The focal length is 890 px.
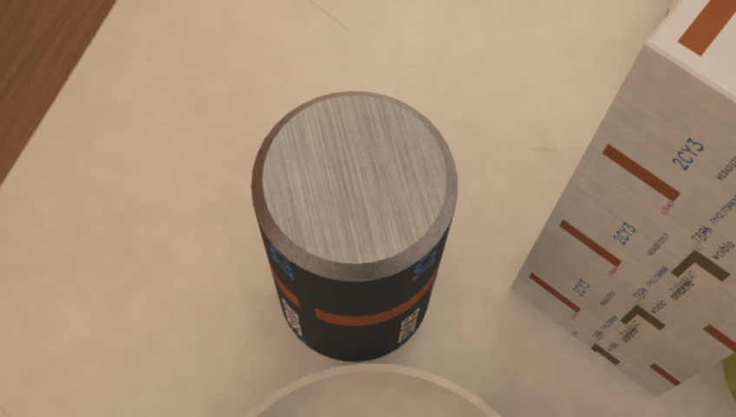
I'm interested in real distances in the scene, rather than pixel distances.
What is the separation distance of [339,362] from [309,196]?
125 mm

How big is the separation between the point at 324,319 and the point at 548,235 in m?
0.088

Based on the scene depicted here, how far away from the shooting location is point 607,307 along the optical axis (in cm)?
33.9

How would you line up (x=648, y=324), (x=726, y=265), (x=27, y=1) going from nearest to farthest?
(x=726, y=265), (x=648, y=324), (x=27, y=1)

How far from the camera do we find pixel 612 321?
0.345 metres

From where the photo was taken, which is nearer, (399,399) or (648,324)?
(648,324)

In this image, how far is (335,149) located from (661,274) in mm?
114

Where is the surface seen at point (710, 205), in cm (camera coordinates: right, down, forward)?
(9.4, -0.1, 24.3)

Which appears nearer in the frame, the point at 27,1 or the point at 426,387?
the point at 426,387

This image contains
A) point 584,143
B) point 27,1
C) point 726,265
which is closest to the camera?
point 726,265

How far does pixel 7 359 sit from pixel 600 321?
0.815 ft

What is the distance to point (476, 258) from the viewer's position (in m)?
0.398

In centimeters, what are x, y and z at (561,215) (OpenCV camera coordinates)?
(6.7, 0.3, 30.6)

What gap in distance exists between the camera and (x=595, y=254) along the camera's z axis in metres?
0.311

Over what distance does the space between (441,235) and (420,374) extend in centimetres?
8.1

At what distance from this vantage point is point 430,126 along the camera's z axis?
289 millimetres

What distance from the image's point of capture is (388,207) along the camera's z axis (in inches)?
10.83

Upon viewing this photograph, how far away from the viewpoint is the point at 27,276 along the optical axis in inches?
15.44

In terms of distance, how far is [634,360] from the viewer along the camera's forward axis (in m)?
0.360

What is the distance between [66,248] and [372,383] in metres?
0.155

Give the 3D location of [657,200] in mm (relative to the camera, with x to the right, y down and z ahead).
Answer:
(84, -2, 258)

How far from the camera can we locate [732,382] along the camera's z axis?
0.374m

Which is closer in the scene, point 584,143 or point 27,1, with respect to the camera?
point 584,143
